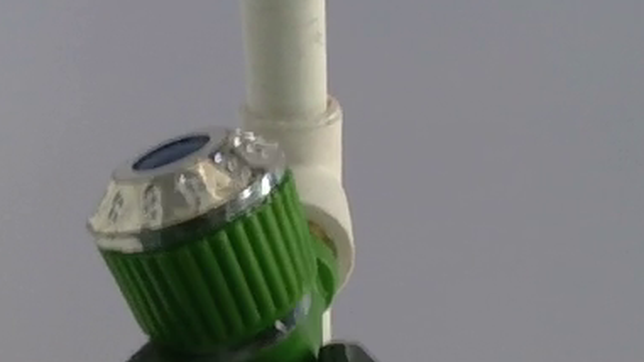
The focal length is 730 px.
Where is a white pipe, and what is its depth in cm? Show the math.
Position in the image: (291, 109)
Edges: (248, 68), (325, 62)
Apparent span = sqrt((325 - 248)**2 + (68 - 62)**2) = 77 px
Actual span ~ 2.3 cm
Distance from the camera = focal length * actual span / apparent span = 730 * 2.3 / 77 = 21.8 cm
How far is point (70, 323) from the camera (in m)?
0.665
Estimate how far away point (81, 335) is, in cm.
66.6
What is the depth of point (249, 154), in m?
0.123
